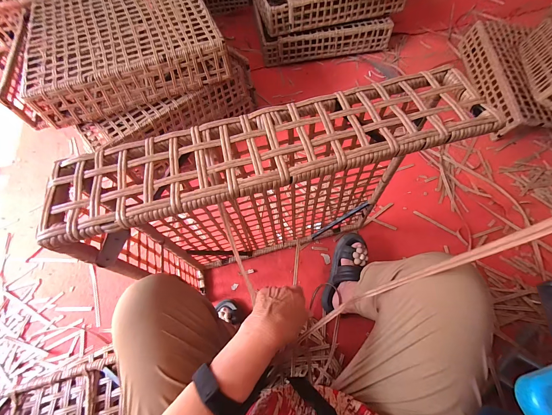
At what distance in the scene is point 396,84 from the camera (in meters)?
0.384

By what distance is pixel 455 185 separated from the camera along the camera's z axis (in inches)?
40.95

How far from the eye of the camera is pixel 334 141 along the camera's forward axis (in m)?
0.337

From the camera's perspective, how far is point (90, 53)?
80.4 cm

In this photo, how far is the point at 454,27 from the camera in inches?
64.96

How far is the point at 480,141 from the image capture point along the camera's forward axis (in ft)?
3.857

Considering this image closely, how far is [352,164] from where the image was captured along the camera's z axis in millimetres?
328

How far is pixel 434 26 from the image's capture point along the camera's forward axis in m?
1.610

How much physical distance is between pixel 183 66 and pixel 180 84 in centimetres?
6.6

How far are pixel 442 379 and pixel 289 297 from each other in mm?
235

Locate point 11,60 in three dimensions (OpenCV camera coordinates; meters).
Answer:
(-0.915, -0.508, 0.854)

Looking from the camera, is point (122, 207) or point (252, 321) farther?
point (252, 321)

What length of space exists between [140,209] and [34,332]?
34.92 inches

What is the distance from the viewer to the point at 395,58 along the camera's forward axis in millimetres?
1453

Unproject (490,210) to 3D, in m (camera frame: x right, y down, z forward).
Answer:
(0.845, 0.010, 0.970)

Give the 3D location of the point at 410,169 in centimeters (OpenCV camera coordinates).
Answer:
(59.5, -16.8, 108.8)

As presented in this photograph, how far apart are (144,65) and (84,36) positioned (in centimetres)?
30.1

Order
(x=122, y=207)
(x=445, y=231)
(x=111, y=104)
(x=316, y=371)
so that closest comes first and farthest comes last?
(x=122, y=207) → (x=316, y=371) → (x=111, y=104) → (x=445, y=231)

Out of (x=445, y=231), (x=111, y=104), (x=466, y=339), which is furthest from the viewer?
(x=445, y=231)

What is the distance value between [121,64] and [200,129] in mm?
648

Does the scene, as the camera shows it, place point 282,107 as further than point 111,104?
No

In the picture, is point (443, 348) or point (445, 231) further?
point (445, 231)

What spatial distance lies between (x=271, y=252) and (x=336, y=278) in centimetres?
25.1
